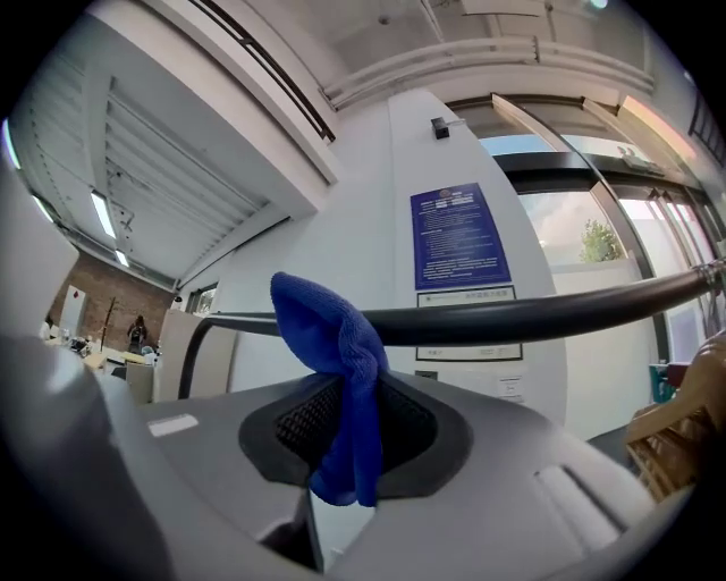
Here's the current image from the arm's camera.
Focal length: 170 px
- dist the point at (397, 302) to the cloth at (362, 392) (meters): 0.485
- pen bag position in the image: Not in this picture
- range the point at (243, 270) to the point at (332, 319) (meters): 1.621
